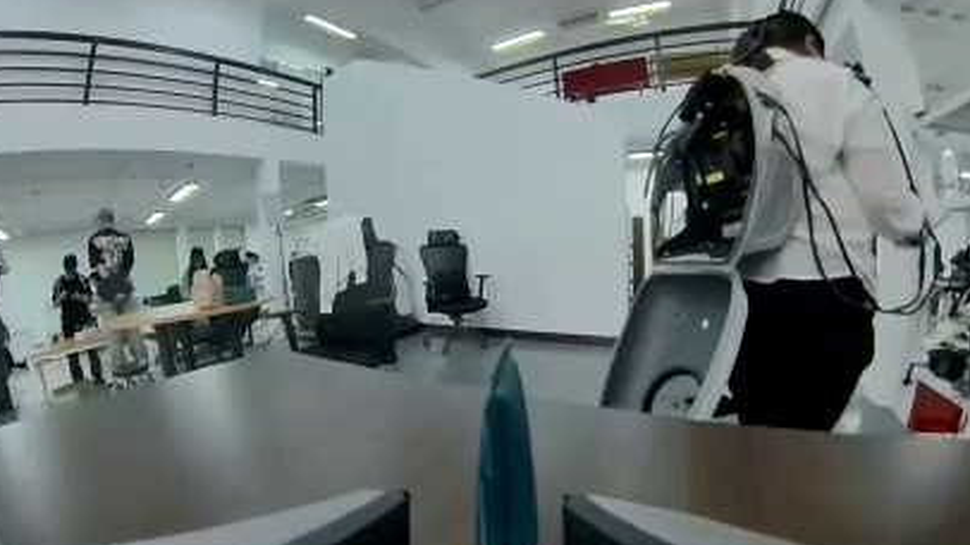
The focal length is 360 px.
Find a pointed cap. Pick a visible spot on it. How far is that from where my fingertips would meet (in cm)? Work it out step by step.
Where the fingertips would meet: at (463, 492), depth ≈ 10.7 cm
Pointed cap: at (507, 488), depth ≈ 9.8 cm
Forward = object depth - fingertip depth = 9.8 - 10.7 = -0.9 cm
Right of the fingertips ≈ 1.3 cm
Down from the fingertips ≈ -0.5 cm
Total distance = √(forward² + right² + down²) = √((-0.9)² + 1.3² + (-0.5)²) = 1.7 cm
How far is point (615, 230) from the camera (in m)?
3.043
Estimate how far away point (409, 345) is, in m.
3.622
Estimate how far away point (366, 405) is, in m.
0.335
